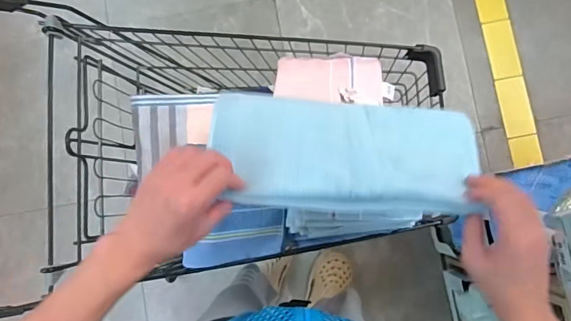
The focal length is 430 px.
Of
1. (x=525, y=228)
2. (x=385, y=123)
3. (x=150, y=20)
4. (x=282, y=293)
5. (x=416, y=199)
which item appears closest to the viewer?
(x=525, y=228)

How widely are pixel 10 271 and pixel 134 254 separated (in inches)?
53.71

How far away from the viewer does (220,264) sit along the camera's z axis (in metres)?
0.68

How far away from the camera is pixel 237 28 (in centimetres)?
156.7

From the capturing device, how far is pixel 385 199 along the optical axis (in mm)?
478

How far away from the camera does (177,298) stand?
1.50 m

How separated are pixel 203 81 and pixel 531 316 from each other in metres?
0.78

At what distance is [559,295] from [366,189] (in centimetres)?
48.3

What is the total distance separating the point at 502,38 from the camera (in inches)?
59.42

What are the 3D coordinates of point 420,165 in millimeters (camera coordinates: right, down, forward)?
(157, 6, 504)

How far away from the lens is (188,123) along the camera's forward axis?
2.473 ft

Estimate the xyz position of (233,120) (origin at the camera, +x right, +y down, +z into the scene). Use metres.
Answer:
(-0.065, -0.050, 0.539)

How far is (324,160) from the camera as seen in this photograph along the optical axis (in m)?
0.50

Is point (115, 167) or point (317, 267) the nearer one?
point (115, 167)

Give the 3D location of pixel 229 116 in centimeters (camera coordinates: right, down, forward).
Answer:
(-7.0, -5.5, 54.0)

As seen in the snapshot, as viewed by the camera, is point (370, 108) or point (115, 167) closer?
point (370, 108)

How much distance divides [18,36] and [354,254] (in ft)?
4.70

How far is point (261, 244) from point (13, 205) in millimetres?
1368

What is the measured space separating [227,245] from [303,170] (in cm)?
24.7

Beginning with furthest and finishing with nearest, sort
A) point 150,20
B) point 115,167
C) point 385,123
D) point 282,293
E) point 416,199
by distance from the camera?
point 150,20 → point 282,293 → point 115,167 → point 385,123 → point 416,199

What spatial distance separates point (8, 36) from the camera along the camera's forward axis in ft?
5.09

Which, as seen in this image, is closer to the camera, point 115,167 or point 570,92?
point 115,167

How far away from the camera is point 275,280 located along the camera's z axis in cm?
142.5
